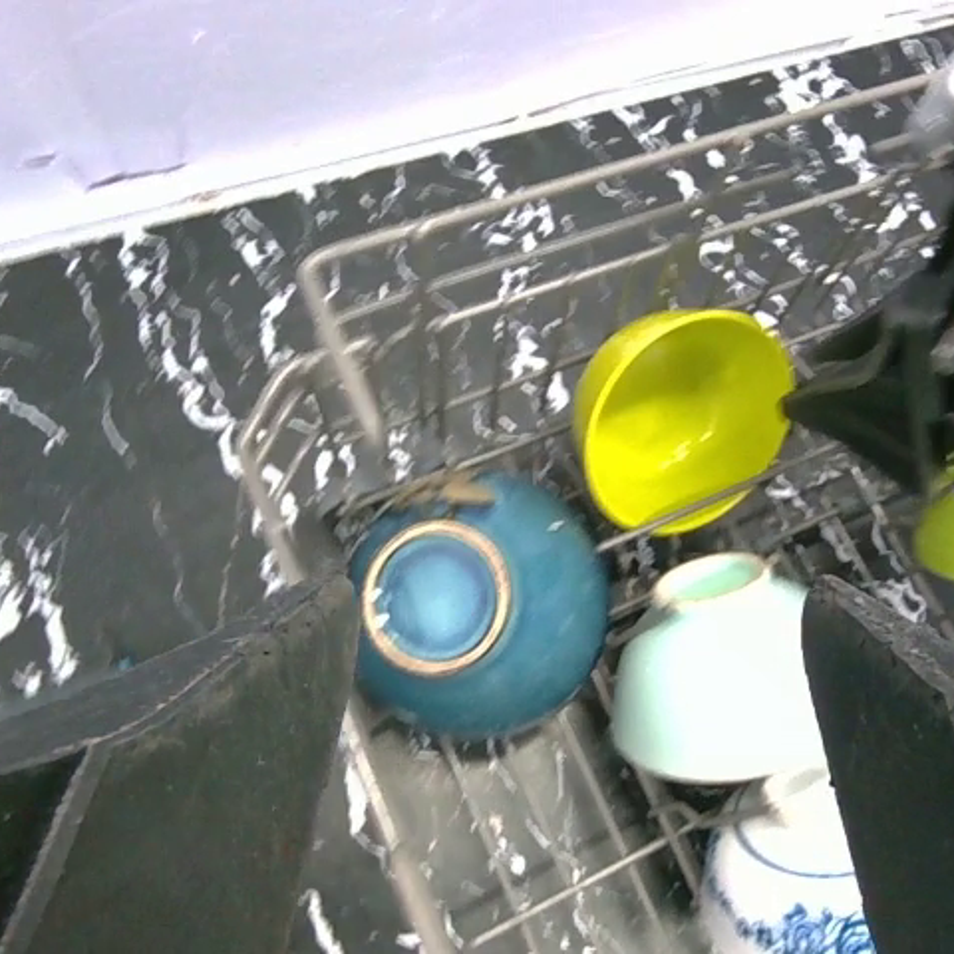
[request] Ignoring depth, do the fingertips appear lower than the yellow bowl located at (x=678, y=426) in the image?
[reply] Yes.
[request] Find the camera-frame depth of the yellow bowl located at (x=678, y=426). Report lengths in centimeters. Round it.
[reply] 45 cm.
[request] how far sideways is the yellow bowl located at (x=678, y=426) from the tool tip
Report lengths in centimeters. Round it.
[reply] About 5 cm to the right.
